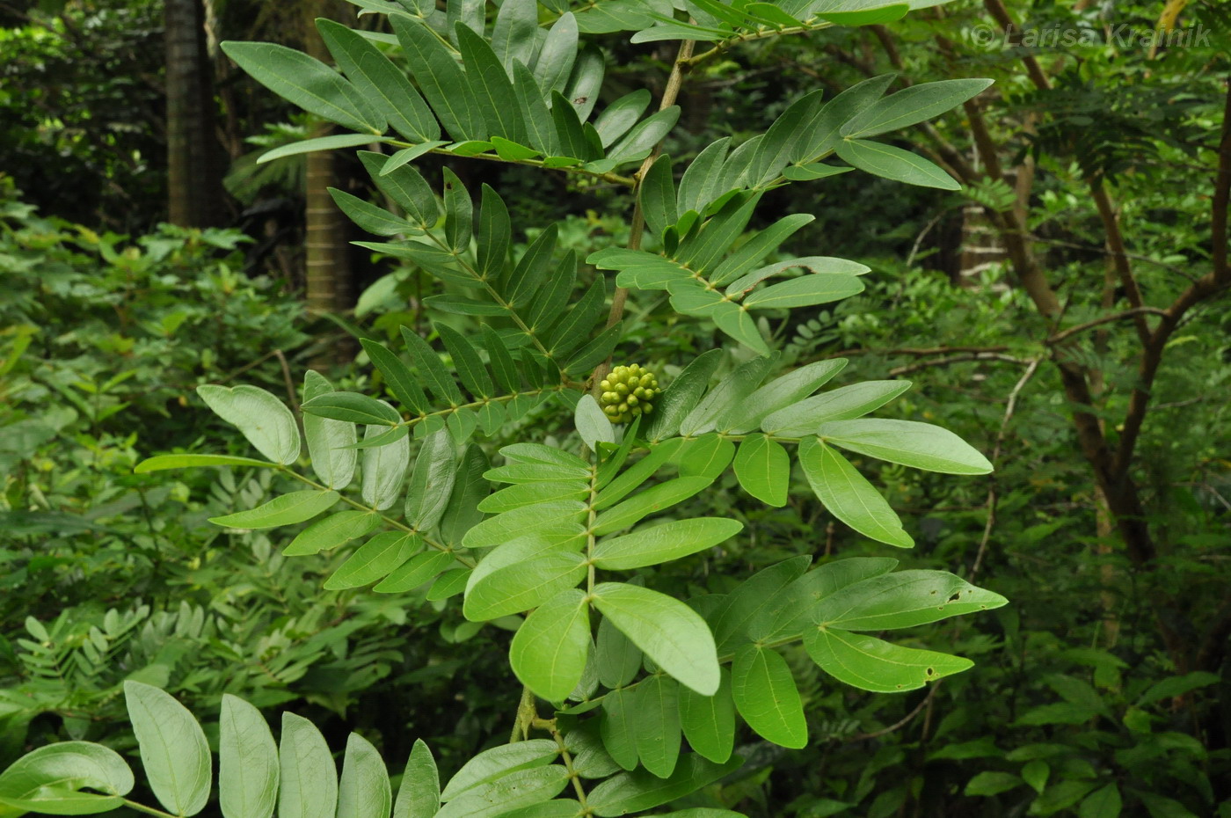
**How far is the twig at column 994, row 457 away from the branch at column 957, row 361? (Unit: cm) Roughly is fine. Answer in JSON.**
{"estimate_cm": 15}

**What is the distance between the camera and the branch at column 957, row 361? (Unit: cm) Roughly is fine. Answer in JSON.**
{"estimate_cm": 102}

